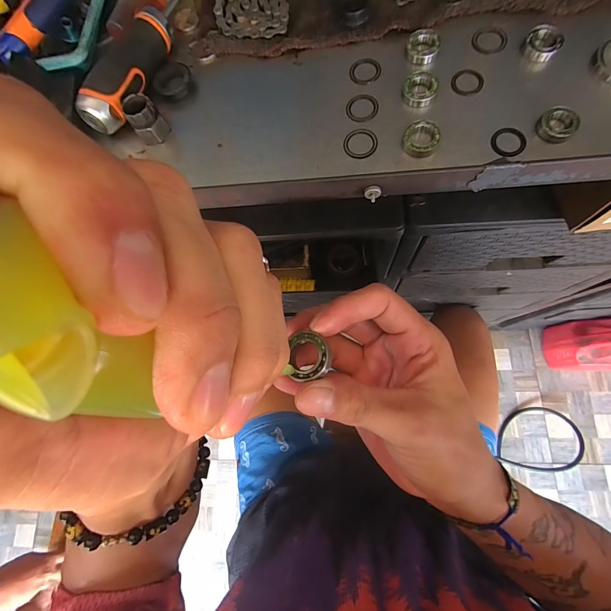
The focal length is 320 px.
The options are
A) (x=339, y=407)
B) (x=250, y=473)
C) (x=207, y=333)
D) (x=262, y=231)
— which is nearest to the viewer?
(x=207, y=333)

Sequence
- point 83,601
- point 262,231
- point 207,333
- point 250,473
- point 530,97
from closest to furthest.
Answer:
point 207,333 → point 83,601 → point 530,97 → point 262,231 → point 250,473

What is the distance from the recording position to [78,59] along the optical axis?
0.894ft

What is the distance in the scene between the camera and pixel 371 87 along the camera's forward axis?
10.39 inches

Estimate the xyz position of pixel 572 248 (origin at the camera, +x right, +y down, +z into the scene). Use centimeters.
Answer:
(33.4, -7.1, 40.4)

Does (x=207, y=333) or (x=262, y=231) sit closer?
(x=207, y=333)

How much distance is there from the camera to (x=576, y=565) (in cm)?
23.2

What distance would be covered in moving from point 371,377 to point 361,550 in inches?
7.78

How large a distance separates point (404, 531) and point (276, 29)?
1.574 ft

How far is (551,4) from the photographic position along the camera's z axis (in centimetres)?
25.1

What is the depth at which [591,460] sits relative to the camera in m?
0.95

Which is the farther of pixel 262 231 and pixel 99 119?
pixel 262 231

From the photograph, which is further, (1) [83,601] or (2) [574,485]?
(2) [574,485]

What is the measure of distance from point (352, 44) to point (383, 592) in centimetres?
44.8

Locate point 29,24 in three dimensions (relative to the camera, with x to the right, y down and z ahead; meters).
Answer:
(-0.232, -0.237, 0.273)

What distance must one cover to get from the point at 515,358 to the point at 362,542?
37.52 inches

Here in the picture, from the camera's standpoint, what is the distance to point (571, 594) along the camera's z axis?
0.787 ft

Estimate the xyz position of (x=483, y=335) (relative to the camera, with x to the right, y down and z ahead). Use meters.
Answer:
(0.350, 0.059, 0.636)

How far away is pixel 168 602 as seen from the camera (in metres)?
0.25

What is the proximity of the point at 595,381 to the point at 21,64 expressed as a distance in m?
1.40

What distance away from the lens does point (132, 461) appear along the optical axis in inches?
3.45

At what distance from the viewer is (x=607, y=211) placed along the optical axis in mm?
284

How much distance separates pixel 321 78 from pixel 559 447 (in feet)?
3.82
